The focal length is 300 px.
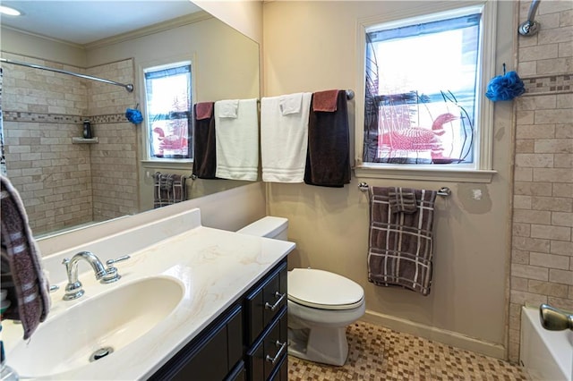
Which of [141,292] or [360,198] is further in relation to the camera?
[360,198]

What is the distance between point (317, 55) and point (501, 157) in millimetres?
1261

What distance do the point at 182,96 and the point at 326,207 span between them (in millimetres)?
1167

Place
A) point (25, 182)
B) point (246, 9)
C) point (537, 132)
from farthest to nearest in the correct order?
point (246, 9) > point (537, 132) > point (25, 182)

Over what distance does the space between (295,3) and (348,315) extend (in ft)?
6.53

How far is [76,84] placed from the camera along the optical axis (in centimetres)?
106

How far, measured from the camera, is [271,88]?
217cm

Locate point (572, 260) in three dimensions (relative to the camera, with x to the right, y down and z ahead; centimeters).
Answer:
(148, 36, 154)

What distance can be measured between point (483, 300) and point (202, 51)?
2.16 m

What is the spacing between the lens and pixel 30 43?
3.07ft

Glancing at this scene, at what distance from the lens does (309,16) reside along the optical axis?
6.49ft

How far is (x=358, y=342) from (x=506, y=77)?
1.72m

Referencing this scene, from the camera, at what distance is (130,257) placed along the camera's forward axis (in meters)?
1.17

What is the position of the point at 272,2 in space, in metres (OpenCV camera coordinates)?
(-0.10, -1.32, 2.09)

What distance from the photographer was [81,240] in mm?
1087

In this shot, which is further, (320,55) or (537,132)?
(320,55)

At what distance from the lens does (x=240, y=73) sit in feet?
6.48

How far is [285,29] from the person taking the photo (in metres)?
2.08

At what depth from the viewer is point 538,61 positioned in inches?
59.1

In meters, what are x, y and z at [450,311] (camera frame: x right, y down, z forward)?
(1.02, 0.75, 1.85)

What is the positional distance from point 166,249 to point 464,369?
173cm

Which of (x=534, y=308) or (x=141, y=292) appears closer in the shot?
(x=141, y=292)

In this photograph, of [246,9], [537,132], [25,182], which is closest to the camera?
[25,182]
